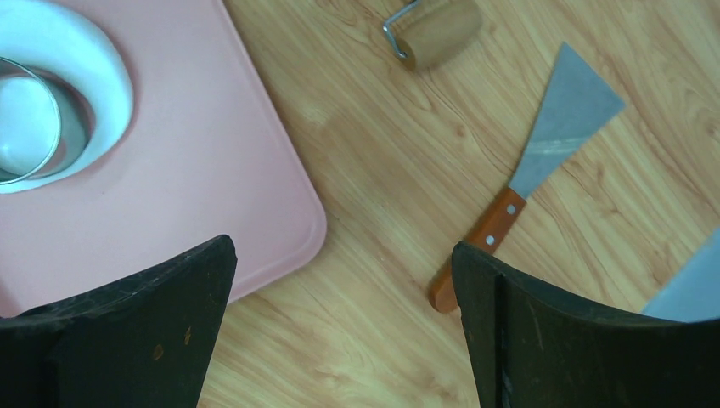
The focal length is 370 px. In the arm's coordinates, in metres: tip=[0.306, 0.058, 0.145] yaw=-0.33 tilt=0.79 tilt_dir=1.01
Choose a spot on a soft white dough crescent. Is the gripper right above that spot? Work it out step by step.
Soft white dough crescent: pixel (53, 42)
Going straight down, the gripper lands at: (311, 206)
Offset right in the picture: about -0.157 m
Offset up in the picture: about 0.108 m
Picture right, in the arm's axes = (cos(yaw), sin(yaw)) = (cos(-0.33), sin(-0.33)) = (0.946, -0.324)
Picture up, in the arm's axes = (-sin(yaw), cos(yaw)) = (0.324, 0.946)
Move = offset right * picture right + offset up * picture up = -0.157 * (0.946, -0.324) + 0.108 * (0.324, 0.946) = (-0.114, 0.153) m
New position = tip + move = (0.306, 0.058) + (-0.114, 0.153) = (0.192, 0.211) m
Length of the move = sqrt((-0.114)^2 + 0.153^2) = 0.191 m
Lined up (within 0.02 m)? 0.191 >= 0.02, so no
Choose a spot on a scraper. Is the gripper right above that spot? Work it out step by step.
Scraper: pixel (581, 104)
Going straight down, the gripper lands at: (311, 206)
Offset right in the picture: about 0.230 m
Offset up in the picture: about 0.081 m
Picture right, in the arm's axes = (cos(yaw), sin(yaw)) = (cos(-0.33), sin(-0.33)) = (0.946, -0.324)
Picture up, in the arm's axes = (-sin(yaw), cos(yaw)) = (0.324, 0.946)
Move = offset right * picture right + offset up * picture up = 0.230 * (0.946, -0.324) + 0.081 * (0.324, 0.946) = (0.244, 0.002) m
New position = tip + move = (0.306, 0.058) + (0.244, 0.002) = (0.550, 0.060) m
Length of the move = sqrt(0.244^2 + 0.002^2) = 0.244 m
Lined up (within 0.02 m)? 0.244 >= 0.02, so no
